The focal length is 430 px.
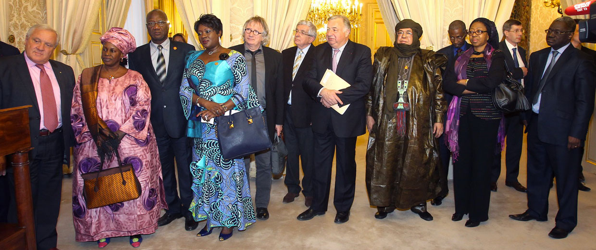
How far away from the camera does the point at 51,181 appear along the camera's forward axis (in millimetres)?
3178

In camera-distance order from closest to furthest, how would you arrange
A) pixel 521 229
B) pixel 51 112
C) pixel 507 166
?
1. pixel 51 112
2. pixel 521 229
3. pixel 507 166

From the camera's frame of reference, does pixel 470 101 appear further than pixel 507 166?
No

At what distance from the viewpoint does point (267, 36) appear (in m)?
4.00

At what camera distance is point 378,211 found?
13.2 feet

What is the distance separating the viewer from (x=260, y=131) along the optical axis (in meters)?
3.39

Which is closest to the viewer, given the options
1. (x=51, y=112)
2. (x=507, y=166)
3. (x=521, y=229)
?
(x=51, y=112)

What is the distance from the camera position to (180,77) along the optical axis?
3.67 m

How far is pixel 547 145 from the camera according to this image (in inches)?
144

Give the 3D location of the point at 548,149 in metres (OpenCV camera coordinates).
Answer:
(2.11, 0.21, 3.64)

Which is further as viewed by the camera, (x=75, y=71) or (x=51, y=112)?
(x=75, y=71)

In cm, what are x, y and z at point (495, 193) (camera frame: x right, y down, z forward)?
(220, 76, 482)

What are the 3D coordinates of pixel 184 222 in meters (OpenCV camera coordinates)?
(-1.02, 0.88, 3.88)

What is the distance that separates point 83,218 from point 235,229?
47.0 inches

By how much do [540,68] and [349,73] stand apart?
1.69 m

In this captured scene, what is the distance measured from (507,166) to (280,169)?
2.72 meters

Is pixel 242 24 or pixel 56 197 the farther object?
pixel 242 24

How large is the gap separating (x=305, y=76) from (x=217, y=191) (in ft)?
4.11

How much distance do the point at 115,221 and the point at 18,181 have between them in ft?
3.84

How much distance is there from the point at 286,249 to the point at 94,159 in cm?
160

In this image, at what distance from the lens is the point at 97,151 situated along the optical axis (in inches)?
127

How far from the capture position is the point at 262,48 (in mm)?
3969

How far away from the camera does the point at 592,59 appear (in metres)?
3.59
